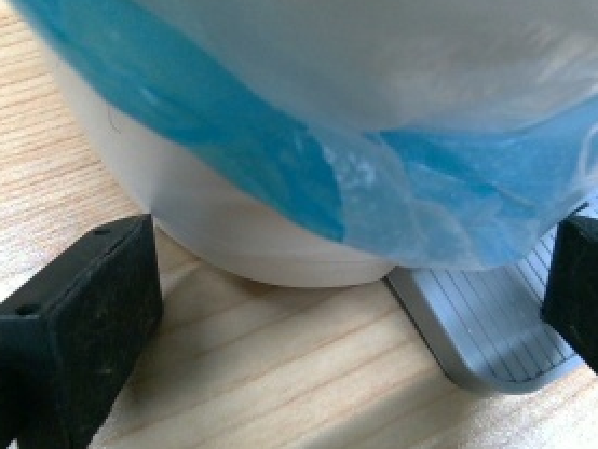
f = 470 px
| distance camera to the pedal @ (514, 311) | 4 inches |
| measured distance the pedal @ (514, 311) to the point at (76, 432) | 3 inches |
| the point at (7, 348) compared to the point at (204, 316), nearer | the point at (7, 348) |
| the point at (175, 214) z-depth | 3 inches |
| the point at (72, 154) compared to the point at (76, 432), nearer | the point at (76, 432) |
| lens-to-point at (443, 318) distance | 3 inches |
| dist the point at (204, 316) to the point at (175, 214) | 1 inch |
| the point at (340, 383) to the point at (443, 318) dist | 1 inch |
